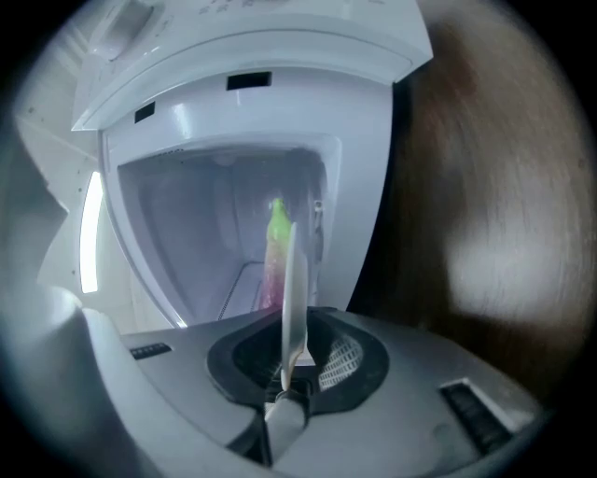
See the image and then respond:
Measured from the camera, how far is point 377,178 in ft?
0.26

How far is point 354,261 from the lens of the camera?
11.0 cm

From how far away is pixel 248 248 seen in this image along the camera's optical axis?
1.261 ft

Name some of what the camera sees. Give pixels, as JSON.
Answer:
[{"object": "eggplant", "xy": [271, 270]}]

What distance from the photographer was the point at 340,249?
10.4 centimetres

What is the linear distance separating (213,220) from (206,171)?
0.308 ft

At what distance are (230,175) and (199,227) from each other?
14.5cm

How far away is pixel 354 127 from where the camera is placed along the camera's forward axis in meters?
0.06

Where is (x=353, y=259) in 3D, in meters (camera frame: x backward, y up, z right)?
(-0.109, -0.019, 0.043)

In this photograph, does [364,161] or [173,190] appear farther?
[173,190]

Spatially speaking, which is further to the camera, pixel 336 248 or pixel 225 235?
pixel 225 235

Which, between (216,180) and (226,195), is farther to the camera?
(226,195)

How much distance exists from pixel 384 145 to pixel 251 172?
0.943ft

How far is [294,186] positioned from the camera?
1.031 feet

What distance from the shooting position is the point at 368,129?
64 mm

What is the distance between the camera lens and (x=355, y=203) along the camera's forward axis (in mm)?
87

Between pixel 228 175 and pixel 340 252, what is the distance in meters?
0.29

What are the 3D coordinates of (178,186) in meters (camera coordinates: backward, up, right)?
(-0.140, 0.062, -0.152)
